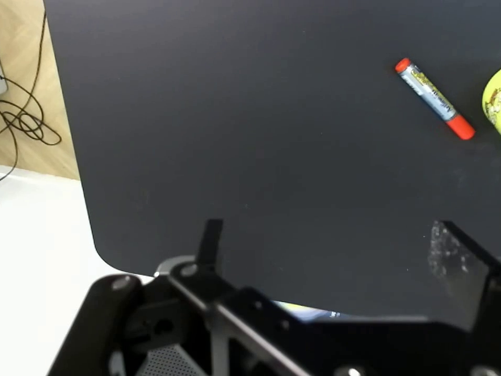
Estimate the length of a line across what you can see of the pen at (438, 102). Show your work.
Physical size ~ 13.1 cm
Edge pixels: (399, 62), (471, 137)
Size in pixels = sqrt((471 - 399)**2 + (137 - 62)**2) = 104 px
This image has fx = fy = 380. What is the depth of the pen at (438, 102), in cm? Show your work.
Distance from the camera = focal length * physical size / size in pixels = 380 * 13.1 / 104 = 47.9 cm
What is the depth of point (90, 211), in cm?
68.2
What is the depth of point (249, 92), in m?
0.52
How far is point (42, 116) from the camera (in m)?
1.64
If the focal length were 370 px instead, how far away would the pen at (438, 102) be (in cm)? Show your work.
Distance from the camera = focal length * physical size / size in pixels = 370 * 13.1 / 104 = 46.6 cm
